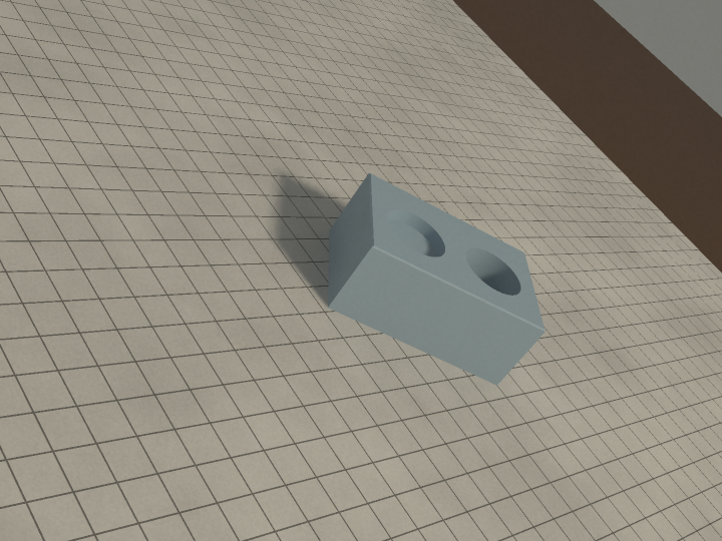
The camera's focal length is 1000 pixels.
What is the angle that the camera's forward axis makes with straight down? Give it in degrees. About 61 degrees
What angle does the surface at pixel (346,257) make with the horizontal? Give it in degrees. About 90 degrees
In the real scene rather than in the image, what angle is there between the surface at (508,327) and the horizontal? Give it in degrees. About 90 degrees
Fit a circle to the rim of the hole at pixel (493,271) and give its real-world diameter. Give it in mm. About 22 mm
